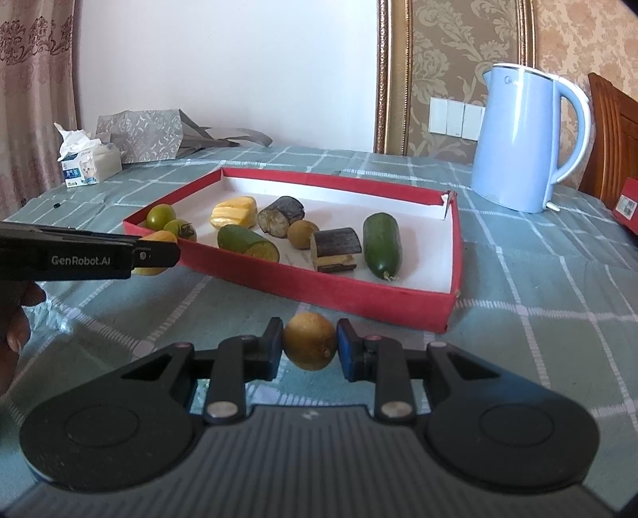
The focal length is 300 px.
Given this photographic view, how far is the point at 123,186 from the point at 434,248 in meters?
0.530

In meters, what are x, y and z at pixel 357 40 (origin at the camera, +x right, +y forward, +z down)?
(0.126, 0.635, -0.566)

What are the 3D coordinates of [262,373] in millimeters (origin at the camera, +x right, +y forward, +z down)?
(-15, 90, 39)

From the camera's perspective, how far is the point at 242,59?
72.8 cm

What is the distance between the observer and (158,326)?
0.190m

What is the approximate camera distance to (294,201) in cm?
29.1

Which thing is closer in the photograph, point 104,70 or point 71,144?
point 71,144

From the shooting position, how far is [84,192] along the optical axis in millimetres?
468

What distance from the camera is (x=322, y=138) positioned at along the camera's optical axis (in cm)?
80.1

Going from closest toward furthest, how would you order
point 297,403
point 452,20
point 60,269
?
point 60,269
point 297,403
point 452,20

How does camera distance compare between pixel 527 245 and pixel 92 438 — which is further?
pixel 527 245

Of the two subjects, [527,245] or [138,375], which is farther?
[527,245]

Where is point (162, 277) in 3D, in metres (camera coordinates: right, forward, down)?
(-0.131, 0.241, 0.022)

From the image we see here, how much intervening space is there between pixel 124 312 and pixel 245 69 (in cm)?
80.2

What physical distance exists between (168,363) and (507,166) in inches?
19.07

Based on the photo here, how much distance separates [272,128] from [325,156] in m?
0.325

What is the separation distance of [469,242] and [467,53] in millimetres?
551

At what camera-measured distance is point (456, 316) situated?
0.651 feet

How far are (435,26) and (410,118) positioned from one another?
25.4 centimetres

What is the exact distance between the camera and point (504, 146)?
36.7 cm

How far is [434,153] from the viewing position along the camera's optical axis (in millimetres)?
664

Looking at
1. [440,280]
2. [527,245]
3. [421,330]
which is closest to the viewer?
[421,330]

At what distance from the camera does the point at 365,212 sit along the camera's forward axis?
0.338m
